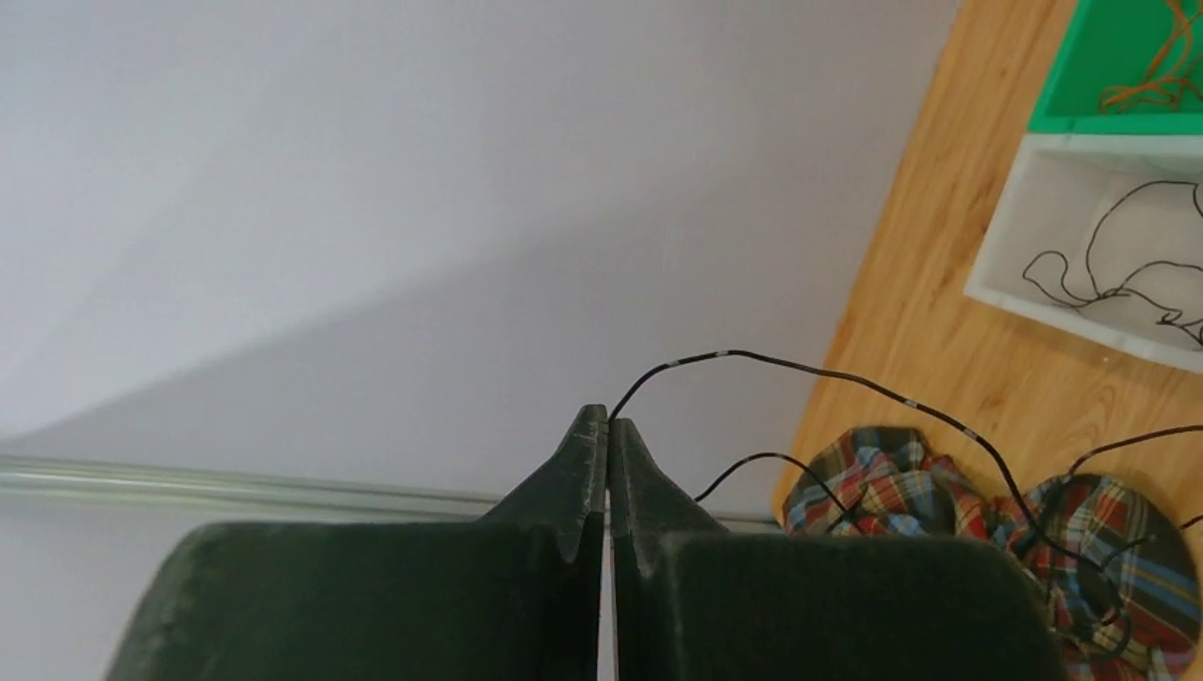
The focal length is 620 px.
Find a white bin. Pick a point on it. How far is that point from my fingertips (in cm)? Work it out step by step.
Where the fingertips would meet: pixel (609, 423), depth ≈ 14.9 cm
White bin: pixel (1100, 205), depth ≈ 44.1 cm
Forward = object depth - fingertip depth = 44.1 - 14.9 = 29.2 cm
Right of the fingertips ≈ 35.6 cm
Down from the fingertips ≈ -12.2 cm
Total distance = sqrt(forward^2 + right^2 + down^2) = sqrt(29.2^2 + 35.6^2 + (-12.2)^2) = 47.6 cm
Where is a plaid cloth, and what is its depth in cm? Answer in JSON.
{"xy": [900, 485], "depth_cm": 52.8}
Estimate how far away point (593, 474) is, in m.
0.10
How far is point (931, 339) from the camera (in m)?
0.59
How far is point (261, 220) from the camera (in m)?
0.58
